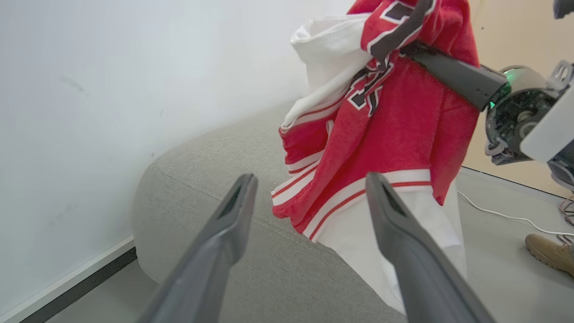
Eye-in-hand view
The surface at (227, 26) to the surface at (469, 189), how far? 1.308 meters
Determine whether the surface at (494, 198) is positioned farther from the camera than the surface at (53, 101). yep
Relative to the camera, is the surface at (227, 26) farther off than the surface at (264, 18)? nope
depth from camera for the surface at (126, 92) 0.527 meters
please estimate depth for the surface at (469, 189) 1.269 meters
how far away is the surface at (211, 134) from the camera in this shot 0.578 meters
